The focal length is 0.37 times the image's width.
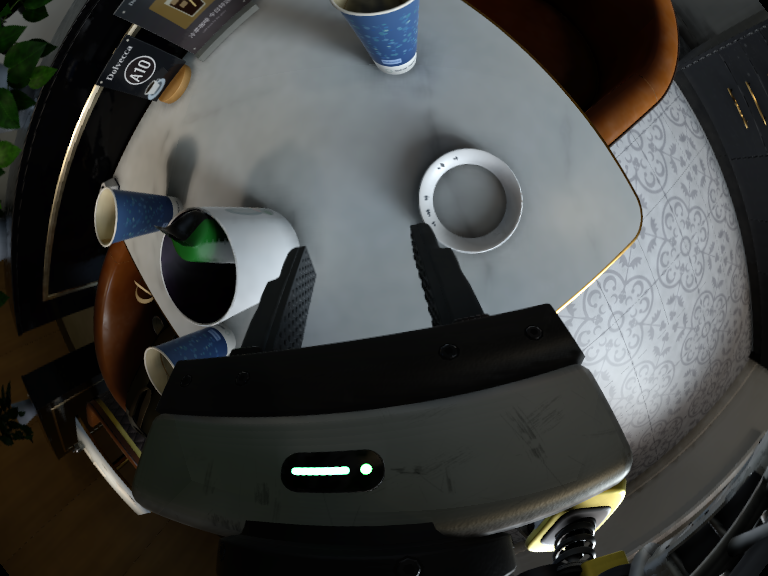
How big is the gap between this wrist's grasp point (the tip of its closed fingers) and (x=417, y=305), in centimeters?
24.2

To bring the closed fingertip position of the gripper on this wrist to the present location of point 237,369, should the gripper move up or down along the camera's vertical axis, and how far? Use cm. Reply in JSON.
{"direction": "down", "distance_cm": 4.1}

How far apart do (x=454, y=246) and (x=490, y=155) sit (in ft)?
0.407

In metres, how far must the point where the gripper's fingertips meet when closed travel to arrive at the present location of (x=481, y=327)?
0.099

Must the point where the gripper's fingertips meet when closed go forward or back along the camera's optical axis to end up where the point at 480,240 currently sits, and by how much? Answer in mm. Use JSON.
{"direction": "forward", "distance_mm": 190}

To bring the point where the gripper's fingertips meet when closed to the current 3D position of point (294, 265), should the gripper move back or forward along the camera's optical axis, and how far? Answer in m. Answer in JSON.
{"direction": "back", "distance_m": 0.020}

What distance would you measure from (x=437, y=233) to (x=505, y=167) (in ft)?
0.398

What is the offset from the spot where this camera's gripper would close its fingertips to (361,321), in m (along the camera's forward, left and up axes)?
(0.250, 0.019, -0.067)

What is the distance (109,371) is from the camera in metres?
0.573

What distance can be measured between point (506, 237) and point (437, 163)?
12.4 cm

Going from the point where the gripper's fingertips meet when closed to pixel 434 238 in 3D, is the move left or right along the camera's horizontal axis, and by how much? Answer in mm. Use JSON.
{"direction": "right", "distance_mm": 36}

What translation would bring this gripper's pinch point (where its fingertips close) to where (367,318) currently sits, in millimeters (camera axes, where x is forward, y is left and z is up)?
(247, 11, -63)

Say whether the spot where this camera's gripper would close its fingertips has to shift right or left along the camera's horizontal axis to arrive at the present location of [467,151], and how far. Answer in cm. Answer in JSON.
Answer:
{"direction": "right", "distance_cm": 11.4}

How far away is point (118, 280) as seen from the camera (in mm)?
599

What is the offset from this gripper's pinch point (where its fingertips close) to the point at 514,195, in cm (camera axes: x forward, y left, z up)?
(16.6, -17.5, 9.5)

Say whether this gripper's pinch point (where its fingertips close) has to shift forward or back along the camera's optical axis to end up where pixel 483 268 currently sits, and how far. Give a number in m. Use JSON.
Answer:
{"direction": "forward", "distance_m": 0.205}

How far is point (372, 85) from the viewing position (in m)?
0.322

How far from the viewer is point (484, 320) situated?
0.214 feet

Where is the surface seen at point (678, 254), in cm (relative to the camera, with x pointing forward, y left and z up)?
(87.5, -148.3, 16.9)

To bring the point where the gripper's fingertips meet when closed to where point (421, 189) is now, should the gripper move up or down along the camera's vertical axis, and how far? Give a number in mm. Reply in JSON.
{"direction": "up", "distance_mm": 100}
